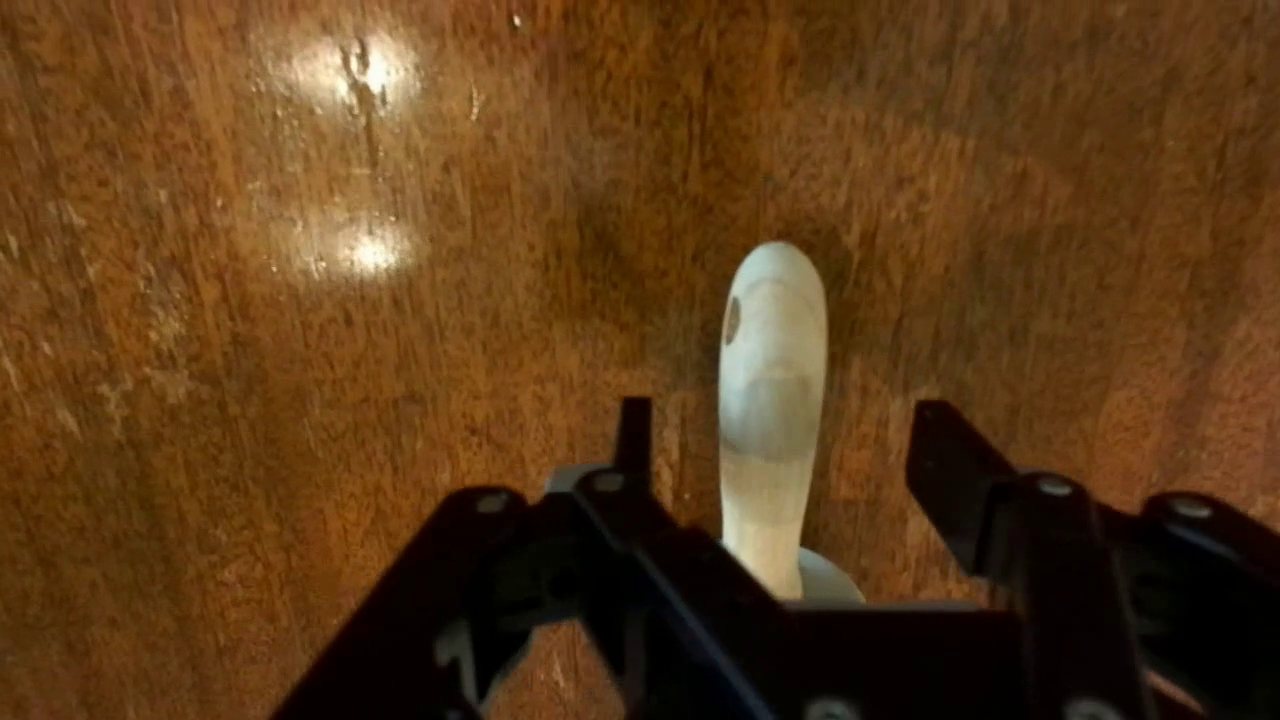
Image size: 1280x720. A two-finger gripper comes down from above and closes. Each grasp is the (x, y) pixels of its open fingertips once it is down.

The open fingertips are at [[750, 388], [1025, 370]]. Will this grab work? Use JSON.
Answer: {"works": false, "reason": "finger_hits_object"}

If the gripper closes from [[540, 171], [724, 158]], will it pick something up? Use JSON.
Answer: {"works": false, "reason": "misses"}

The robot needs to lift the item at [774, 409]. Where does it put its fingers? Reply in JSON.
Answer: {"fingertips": [[665, 391], [838, 389]]}

